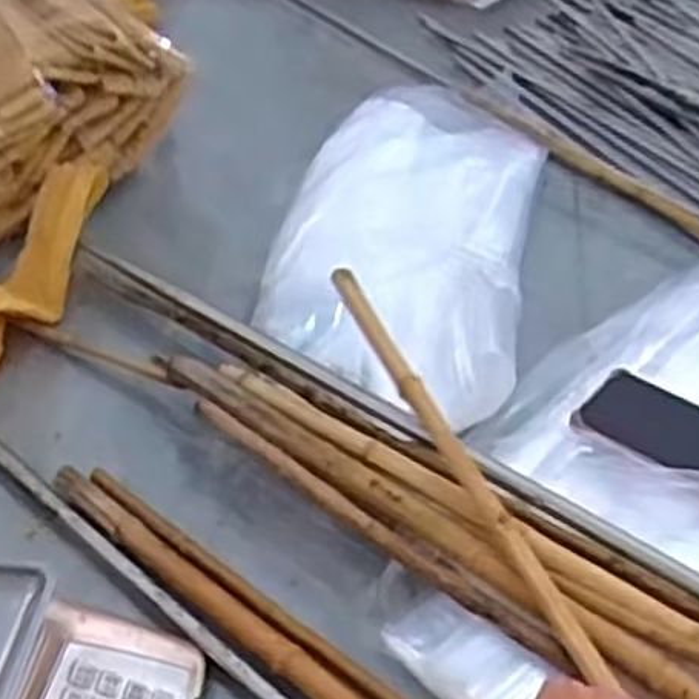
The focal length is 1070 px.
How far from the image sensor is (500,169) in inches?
45.37

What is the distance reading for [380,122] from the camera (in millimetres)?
1235

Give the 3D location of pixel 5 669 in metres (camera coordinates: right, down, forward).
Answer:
(-0.225, 0.209, 0.686)

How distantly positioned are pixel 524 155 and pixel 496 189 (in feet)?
0.298

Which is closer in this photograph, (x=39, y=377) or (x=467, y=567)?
(x=467, y=567)

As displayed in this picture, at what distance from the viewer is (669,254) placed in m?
1.149

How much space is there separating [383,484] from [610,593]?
191 millimetres

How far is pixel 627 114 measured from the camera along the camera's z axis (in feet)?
4.216

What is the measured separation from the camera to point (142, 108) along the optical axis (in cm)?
123.0

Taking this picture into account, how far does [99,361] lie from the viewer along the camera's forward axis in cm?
103.8

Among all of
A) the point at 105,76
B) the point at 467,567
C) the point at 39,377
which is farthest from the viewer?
the point at 105,76

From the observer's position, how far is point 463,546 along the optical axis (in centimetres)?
77.9

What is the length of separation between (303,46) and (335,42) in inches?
1.75

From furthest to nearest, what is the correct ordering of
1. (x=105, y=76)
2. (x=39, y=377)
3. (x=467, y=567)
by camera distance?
1. (x=105, y=76)
2. (x=39, y=377)
3. (x=467, y=567)

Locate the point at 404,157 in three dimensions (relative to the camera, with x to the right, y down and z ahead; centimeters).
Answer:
(6.1, -20.4, 121.0)

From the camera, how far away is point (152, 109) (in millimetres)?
1244

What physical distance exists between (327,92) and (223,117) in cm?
14.9

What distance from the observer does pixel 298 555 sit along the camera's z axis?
0.872m

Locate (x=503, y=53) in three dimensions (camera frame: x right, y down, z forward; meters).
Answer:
(0.199, -0.373, 1.445)

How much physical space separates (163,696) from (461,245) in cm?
50.2

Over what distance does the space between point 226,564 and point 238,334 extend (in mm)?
236
